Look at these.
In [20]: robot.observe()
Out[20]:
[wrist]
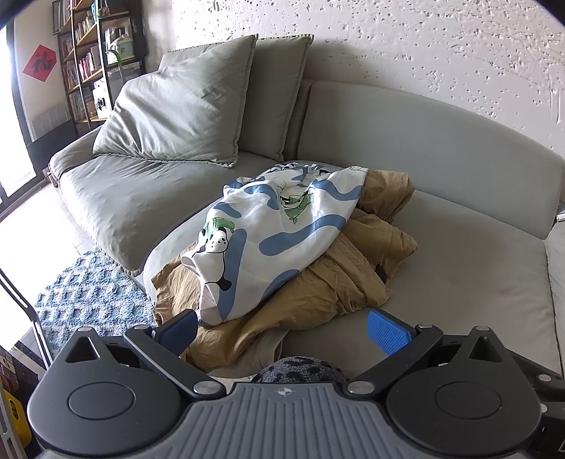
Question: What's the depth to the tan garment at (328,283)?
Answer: About 31.8 cm.

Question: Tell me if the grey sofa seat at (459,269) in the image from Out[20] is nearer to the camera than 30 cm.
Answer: No

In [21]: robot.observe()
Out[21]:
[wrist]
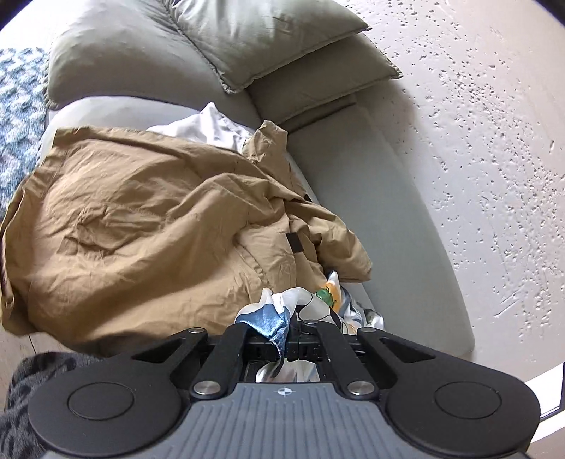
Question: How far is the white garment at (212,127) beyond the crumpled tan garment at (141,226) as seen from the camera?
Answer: It's 17.5 cm deeper.

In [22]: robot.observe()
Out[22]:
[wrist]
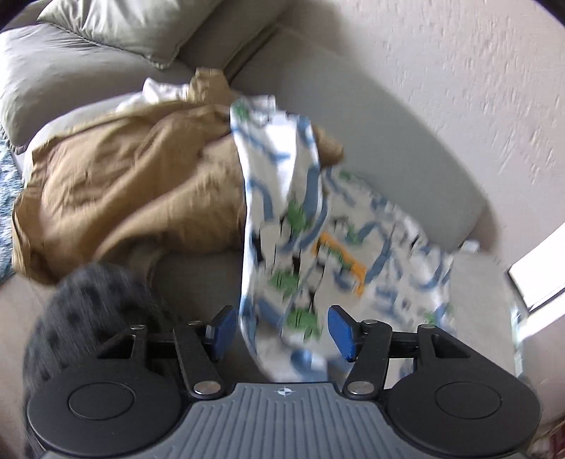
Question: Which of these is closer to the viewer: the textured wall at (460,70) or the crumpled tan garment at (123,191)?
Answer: It looks like the crumpled tan garment is nearer.

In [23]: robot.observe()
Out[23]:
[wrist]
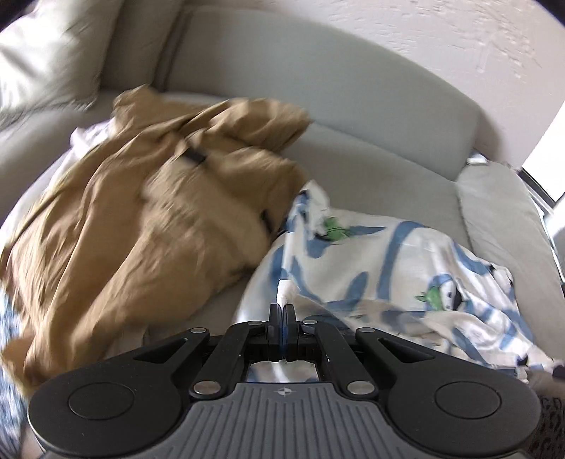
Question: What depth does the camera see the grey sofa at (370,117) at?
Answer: About 58.2 cm from the camera.

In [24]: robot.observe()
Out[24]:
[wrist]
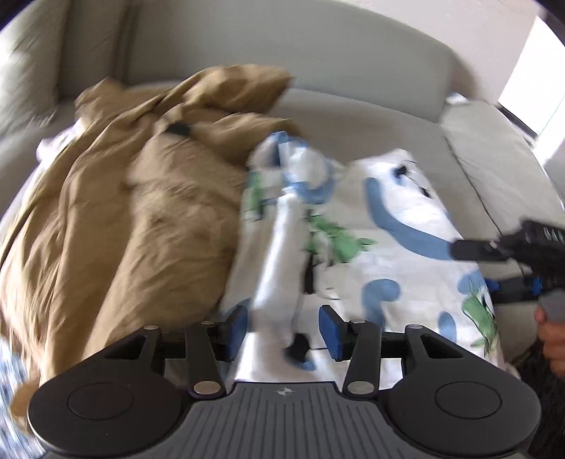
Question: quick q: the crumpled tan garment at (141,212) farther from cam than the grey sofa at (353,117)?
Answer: No

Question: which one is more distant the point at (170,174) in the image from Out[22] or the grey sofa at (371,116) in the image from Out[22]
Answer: The grey sofa at (371,116) in the image from Out[22] is more distant.

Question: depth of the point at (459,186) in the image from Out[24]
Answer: That's 36.9 cm.

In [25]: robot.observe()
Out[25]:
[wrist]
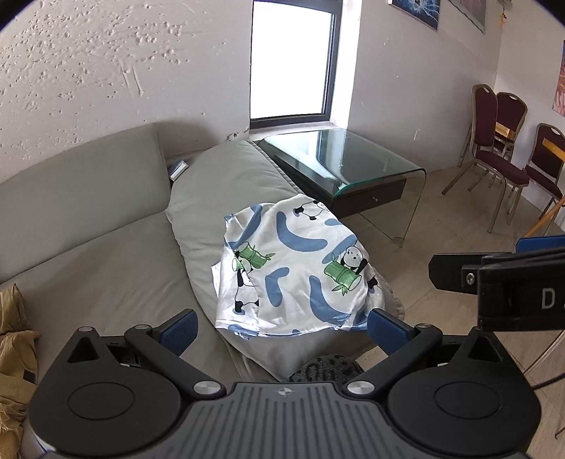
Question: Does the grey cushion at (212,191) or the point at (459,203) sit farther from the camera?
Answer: The point at (459,203), I'd say.

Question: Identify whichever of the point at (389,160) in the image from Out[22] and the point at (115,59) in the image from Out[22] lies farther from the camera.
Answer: I'd go with the point at (389,160) in the image from Out[22].

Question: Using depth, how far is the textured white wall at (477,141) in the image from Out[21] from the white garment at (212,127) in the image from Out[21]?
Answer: The distance is about 77.9 cm.

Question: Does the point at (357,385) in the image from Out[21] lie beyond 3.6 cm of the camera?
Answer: Yes

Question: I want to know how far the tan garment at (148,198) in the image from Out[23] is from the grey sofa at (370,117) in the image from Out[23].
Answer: approx 56.8 cm

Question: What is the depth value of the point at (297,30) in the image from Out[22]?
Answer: The depth is 62.5 cm.

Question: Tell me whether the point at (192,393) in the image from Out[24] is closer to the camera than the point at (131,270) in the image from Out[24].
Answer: Yes

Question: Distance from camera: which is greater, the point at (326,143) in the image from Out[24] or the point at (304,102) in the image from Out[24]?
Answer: Farther: the point at (304,102) in the image from Out[24]

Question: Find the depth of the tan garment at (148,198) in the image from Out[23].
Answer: The tan garment at (148,198) in the image from Out[23] sits about 23.7 cm away.

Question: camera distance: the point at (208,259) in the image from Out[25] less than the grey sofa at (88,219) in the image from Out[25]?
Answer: Yes

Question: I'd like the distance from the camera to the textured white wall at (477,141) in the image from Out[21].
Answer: The textured white wall at (477,141) in the image from Out[21] sits about 61.9 cm away.

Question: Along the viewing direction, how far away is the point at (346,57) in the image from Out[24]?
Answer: Around 49.2 cm.

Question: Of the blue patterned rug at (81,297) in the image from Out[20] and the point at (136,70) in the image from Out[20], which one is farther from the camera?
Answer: the point at (136,70) in the image from Out[20]

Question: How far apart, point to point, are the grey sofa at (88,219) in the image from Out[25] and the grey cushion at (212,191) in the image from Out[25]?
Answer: About 39.8 cm, straight-line.

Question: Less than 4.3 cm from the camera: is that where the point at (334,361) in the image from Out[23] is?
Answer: No

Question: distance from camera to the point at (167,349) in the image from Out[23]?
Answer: About 7.9 cm.

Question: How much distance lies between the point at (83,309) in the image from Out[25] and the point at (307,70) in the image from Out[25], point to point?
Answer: Best guess: 116.5 cm.

